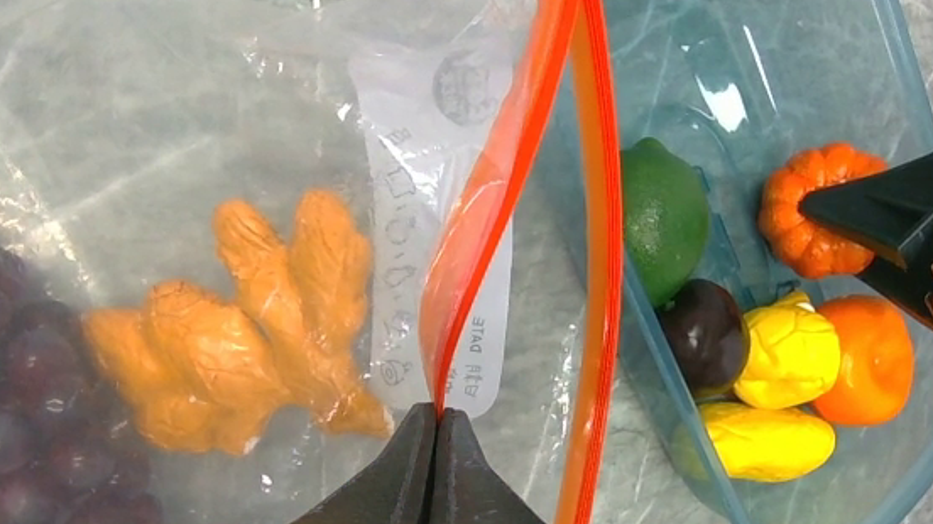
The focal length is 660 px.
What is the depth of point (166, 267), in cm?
28.3
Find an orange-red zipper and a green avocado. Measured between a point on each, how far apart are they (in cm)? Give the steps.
Orange-red zipper: pixel (506, 188), depth ≈ 14.7 cm
Green avocado: pixel (663, 213), depth ≈ 32.3 cm
Difference across the image ≈ 9.2 cm
Depth difference = 32.3 - 14.7 = 17.6 cm
Total distance = √(difference across the image² + depth difference²) = √(9.2² + 17.6²) = 19.9 cm
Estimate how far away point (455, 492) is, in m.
0.09
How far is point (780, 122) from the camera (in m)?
0.45
